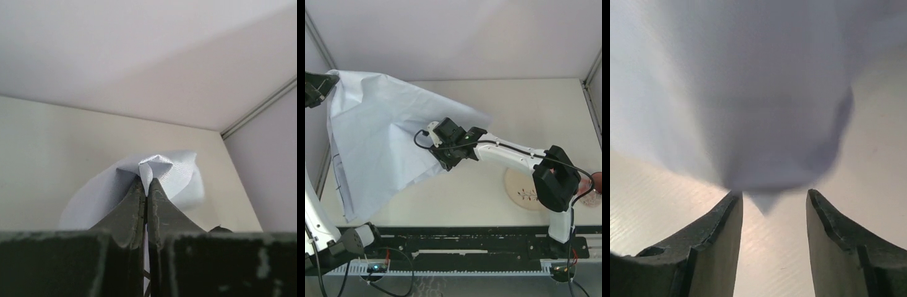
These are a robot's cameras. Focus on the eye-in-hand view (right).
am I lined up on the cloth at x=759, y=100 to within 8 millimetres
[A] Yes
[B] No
[B]

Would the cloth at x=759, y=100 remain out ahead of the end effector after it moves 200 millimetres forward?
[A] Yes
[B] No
[B]

